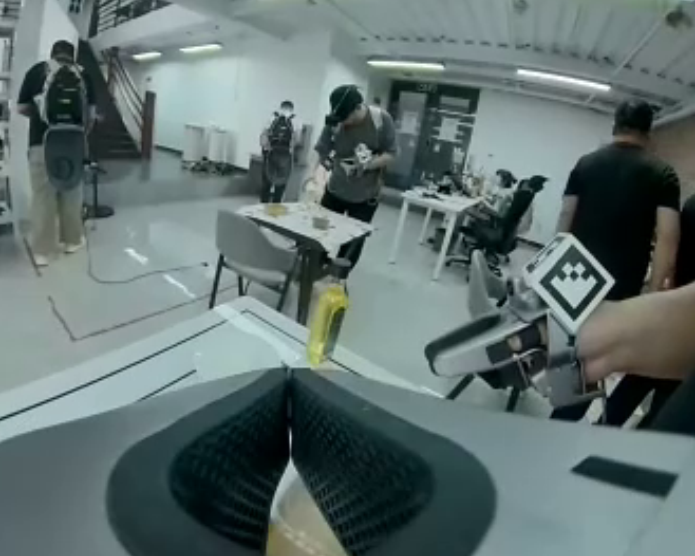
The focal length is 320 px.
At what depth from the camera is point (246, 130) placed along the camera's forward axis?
464.9 cm

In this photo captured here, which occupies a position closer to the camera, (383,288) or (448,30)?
(383,288)

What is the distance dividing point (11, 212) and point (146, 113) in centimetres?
350.0

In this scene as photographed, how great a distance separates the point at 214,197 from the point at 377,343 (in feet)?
11.492

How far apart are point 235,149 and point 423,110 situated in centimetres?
331.6

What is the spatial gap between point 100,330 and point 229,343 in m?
1.537

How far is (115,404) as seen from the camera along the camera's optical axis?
40.3cm

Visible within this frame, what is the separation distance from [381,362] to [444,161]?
4.241 metres

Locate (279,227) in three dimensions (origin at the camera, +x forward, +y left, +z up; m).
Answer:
(1.859, 0.400, 0.299)

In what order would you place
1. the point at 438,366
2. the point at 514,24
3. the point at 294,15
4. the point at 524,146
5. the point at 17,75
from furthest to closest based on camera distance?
the point at 524,146 → the point at 294,15 → the point at 514,24 → the point at 17,75 → the point at 438,366

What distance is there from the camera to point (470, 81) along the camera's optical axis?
4666 mm

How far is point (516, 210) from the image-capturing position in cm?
336.1

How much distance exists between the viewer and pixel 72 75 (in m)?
1.430

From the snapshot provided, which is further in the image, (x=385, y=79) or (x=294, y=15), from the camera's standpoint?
(x=385, y=79)

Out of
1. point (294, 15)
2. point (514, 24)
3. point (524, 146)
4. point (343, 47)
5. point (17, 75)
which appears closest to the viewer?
point (17, 75)

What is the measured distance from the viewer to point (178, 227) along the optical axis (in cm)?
312.9

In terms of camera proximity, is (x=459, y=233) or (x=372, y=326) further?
(x=459, y=233)

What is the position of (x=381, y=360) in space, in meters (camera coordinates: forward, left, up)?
(2.167, -0.228, -0.547)

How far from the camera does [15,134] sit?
5.914 feet

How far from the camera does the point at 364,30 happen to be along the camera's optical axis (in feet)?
13.146

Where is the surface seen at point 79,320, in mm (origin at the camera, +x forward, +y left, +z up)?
(1544, 1587, -328)

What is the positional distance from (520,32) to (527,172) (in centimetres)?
247.5

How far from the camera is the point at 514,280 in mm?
356
